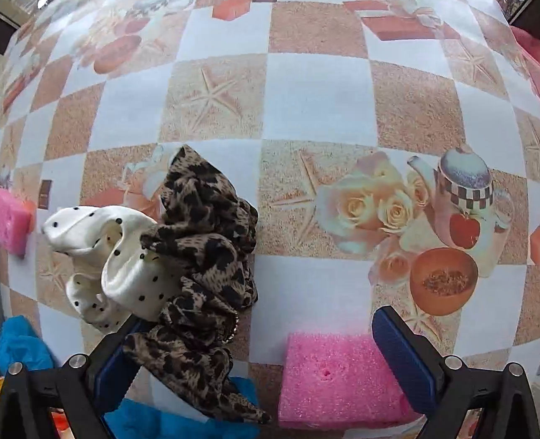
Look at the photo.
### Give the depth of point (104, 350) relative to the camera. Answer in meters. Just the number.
0.066

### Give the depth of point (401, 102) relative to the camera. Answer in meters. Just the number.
0.133

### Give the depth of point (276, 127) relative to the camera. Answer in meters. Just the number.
0.140

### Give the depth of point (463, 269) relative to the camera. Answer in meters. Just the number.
0.123

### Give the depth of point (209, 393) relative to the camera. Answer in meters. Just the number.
0.080

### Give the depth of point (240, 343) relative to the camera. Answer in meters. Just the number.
0.132

